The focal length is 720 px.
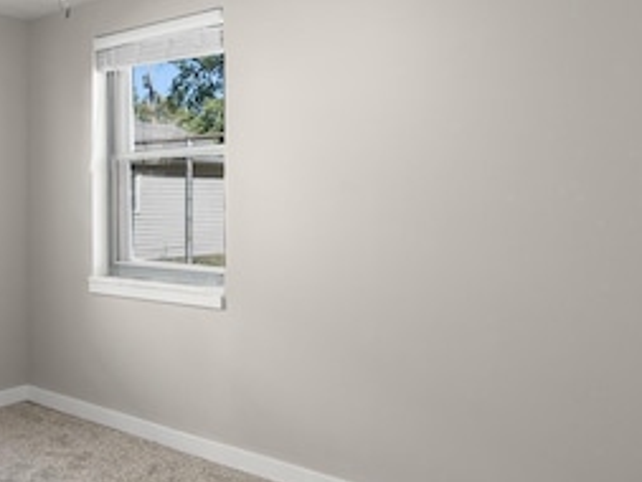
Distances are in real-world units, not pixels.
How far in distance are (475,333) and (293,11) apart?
1.56 m

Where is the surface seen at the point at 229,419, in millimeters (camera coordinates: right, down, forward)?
(-459, 865, 3470)

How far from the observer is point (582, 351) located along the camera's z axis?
2603 millimetres

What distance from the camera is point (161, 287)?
3.69 metres

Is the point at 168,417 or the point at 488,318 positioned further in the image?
the point at 168,417

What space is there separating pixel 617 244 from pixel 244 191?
5.14ft

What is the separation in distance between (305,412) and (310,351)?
27 cm

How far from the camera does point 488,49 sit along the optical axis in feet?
8.98

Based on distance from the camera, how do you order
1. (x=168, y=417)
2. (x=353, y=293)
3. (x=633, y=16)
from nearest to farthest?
(x=633, y=16) < (x=353, y=293) < (x=168, y=417)

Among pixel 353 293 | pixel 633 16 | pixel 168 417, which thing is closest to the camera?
pixel 633 16

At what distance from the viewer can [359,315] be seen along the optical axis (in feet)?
10.0

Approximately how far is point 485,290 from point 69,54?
2.72 meters

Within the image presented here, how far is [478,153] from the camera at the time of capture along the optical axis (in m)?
2.77

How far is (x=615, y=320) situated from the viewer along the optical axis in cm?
255

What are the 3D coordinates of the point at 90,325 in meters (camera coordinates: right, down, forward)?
(-1.35, 0.49, 4.02)

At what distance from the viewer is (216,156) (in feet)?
11.9

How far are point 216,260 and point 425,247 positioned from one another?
47.6 inches

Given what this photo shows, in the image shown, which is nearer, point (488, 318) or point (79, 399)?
point (488, 318)

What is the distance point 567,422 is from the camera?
8.65 feet

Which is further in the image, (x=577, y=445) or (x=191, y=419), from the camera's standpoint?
(x=191, y=419)

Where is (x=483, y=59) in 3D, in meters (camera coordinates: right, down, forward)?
(0.56, -0.66, 2.75)

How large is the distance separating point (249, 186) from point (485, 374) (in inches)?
51.6

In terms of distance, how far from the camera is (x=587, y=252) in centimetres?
259
